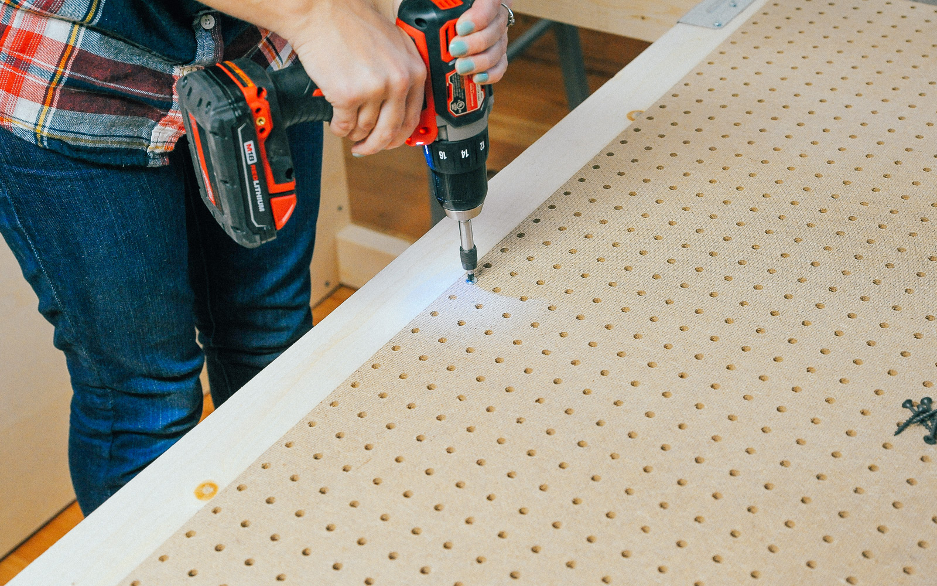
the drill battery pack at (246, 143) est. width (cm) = 9.0
